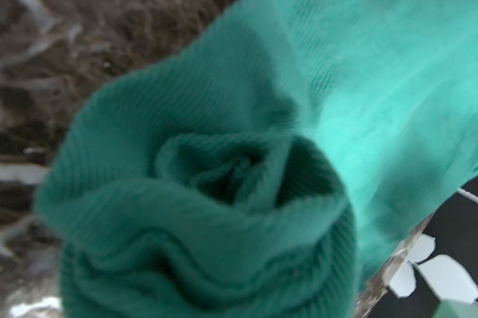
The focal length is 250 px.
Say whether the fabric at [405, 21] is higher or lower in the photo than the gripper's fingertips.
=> The fabric at [405, 21] is higher in the photo.
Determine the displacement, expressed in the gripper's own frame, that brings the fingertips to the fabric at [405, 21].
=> It's 0.071 m right, 0.083 m up and 0.044 m forward in the gripper's frame.
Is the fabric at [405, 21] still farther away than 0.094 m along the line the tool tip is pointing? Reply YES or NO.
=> NO
